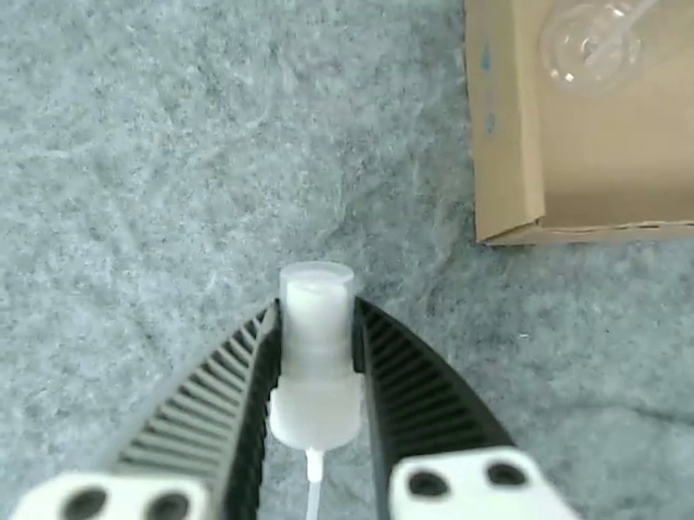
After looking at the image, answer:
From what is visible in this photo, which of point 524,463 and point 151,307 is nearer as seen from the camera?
point 524,463

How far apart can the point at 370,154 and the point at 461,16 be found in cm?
6.3

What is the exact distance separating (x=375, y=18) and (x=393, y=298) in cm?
10.7

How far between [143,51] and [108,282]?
0.292 feet

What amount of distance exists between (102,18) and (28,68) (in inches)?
1.36

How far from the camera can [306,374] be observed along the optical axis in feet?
0.422

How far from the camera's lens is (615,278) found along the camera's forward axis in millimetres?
179

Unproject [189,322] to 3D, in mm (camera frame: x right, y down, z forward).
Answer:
(-58, 21, 181)

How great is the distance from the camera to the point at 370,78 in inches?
7.34

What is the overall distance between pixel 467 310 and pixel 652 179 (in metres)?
0.084

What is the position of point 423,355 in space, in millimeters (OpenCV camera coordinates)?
(17, 20, 110)

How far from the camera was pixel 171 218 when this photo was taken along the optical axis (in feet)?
0.603

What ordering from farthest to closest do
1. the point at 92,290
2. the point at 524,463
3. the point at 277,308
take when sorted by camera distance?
the point at 92,290, the point at 277,308, the point at 524,463

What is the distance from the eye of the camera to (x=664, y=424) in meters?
0.174

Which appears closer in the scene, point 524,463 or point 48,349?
point 524,463

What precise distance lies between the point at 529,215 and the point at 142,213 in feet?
0.447

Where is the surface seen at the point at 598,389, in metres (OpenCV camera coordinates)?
(0.090, 0.044, 0.176)

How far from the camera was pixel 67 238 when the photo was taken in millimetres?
184

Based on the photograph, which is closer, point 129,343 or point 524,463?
point 524,463

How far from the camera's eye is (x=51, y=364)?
18.1cm

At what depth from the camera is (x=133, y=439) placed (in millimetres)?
86

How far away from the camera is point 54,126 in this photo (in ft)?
0.614

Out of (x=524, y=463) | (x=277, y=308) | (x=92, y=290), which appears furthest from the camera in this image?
(x=92, y=290)
